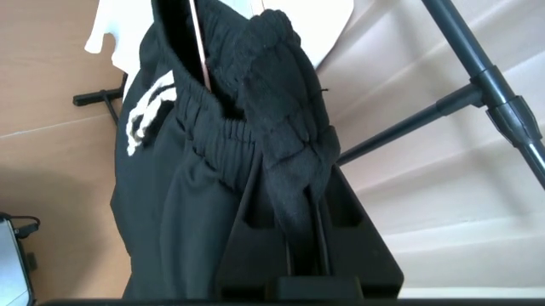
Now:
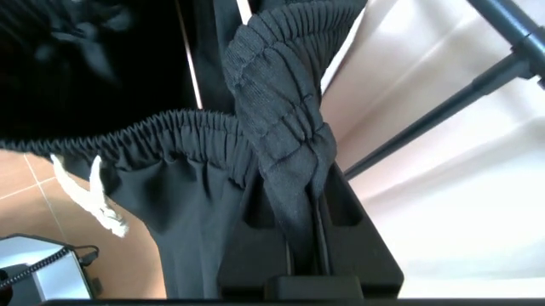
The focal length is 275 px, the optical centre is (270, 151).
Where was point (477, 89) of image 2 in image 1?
[438, 110]
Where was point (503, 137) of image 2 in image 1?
[450, 158]
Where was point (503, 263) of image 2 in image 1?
[434, 269]
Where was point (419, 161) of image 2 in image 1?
[376, 171]
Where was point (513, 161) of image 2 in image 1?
[454, 179]
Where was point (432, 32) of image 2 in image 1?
[405, 54]
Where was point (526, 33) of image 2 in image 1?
[483, 69]
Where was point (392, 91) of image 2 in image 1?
[362, 102]
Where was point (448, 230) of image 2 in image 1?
[392, 236]
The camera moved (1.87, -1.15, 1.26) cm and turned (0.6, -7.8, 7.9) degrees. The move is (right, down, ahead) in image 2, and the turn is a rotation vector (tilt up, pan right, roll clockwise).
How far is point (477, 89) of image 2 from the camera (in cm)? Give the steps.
Match in image 1: (438, 110)
Lens distortion: small
With the camera's turn undone = (438, 110) rotated by (-0.6, 7.8, -7.9) degrees = (486, 81)
Shift in x = 486 − 477 = 9 px, too small to triangulate
Depth by eye ≈ 27.0 cm
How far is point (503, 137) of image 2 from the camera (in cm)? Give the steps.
Match in image 1: (450, 158)
Lens distortion: small
With the camera's turn undone = (450, 158) rotated by (-0.6, 7.8, -7.9) degrees = (508, 132)
Shift in x = 508 − 503 = 5 px, too small to triangulate
Depth by eye ≈ 50.9 cm
